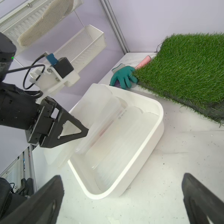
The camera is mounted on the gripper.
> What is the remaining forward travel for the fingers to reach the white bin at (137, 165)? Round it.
Close to 0.13m.
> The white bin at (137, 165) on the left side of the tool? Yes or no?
No.
